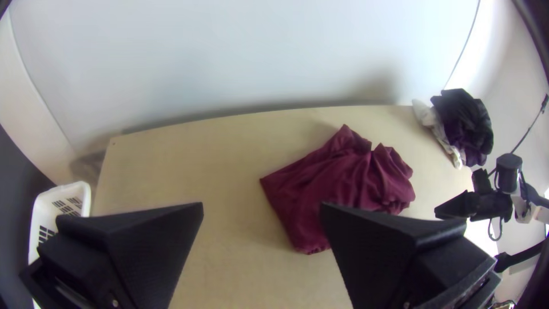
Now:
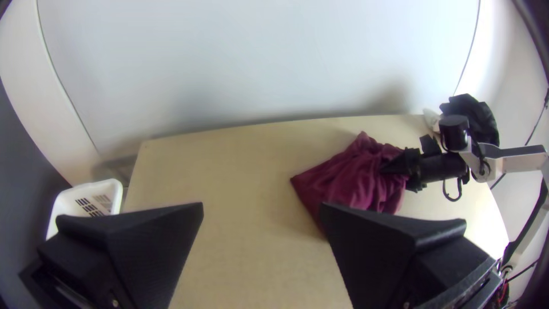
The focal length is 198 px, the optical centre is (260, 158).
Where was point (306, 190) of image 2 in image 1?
[277, 194]
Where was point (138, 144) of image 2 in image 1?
[108, 140]
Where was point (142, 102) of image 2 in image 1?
[110, 96]
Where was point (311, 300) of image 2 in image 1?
out of view
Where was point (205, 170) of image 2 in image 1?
[170, 170]
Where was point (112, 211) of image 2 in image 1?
[82, 214]
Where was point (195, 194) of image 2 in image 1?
[163, 197]
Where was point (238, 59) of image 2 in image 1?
[207, 46]
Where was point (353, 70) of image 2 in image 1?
[337, 56]
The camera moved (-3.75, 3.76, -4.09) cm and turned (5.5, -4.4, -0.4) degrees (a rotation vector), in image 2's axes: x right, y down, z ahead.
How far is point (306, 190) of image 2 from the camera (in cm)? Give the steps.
Same point in image 1: (277, 194)
Lens distortion: small
Without the rotation = (277, 194) rotated by (-5.5, 4.4, 0.4) degrees = (293, 215)
Disparity in y = 215 - 190 = 25 px
Pixels from centre = 215 - 158 = 57 px
Depth = (focal length * move down - pixels from centre * move ahead) / disparity = (198 * 3.76 - 57 * (-4.09)) / 25 = (744.48 - (-233.13)) / 25 = 977.61 / 25 = 39.1 cm
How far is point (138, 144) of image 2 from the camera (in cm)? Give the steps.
Same point in image 1: (108, 140)
Lens distortion: too large to triangulate
Depth: about 70.0 cm
